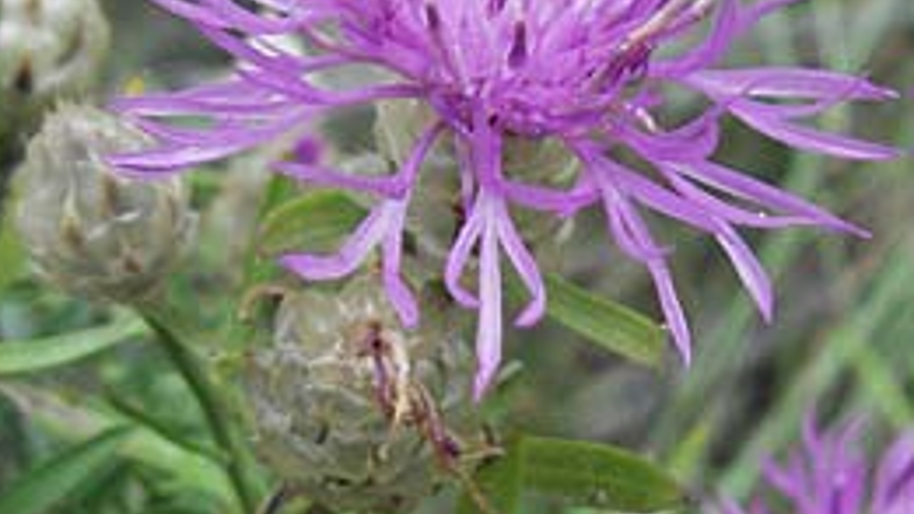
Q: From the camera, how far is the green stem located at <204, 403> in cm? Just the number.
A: 23.7
